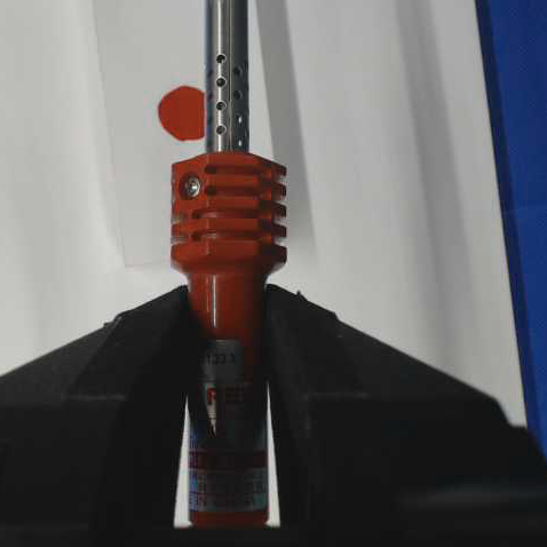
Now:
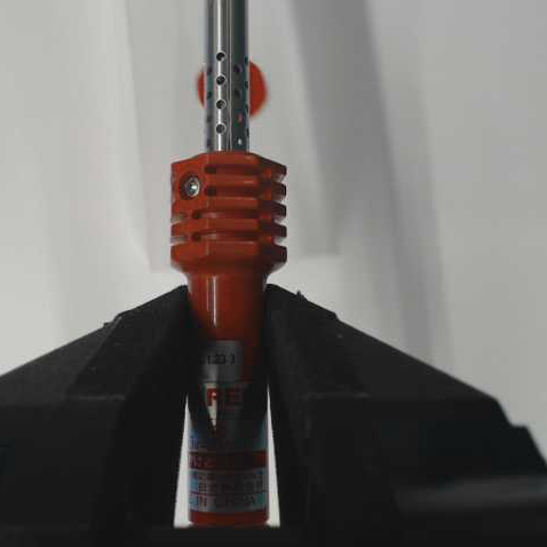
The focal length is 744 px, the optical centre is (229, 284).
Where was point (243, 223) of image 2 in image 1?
moved
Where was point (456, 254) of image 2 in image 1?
[387, 253]
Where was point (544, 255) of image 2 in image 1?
[463, 252]
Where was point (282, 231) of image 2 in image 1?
on the gripper
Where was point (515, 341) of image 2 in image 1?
[443, 327]
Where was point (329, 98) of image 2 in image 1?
[272, 124]
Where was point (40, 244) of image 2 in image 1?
[32, 253]
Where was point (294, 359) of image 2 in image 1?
on the gripper
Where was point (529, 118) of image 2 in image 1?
[443, 137]
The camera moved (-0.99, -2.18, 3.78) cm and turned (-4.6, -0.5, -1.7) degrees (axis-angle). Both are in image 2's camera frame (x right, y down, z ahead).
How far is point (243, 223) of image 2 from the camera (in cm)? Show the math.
Match in image 1: it moved, so can't triangulate
Estimated depth ≈ 14.5 cm
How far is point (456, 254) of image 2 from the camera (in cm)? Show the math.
Match in image 1: (387, 253)
Lens distortion: small
Corrected for the turn = (387, 253) rotated by (4.6, 0.5, 1.7) degrees = (397, 198)
Disparity in x = 397 - 456 = -59 px
Pixels from centre = 397 - 229 = 168 px
Depth = (focal length · move right - pixels from centre · move ahead) / disparity = (744 · (-0.99) - 168 · 3.78) / (-59) = (-736.56 - 635.04) / (-59) = -1371.6 / (-59) = 23.2 cm
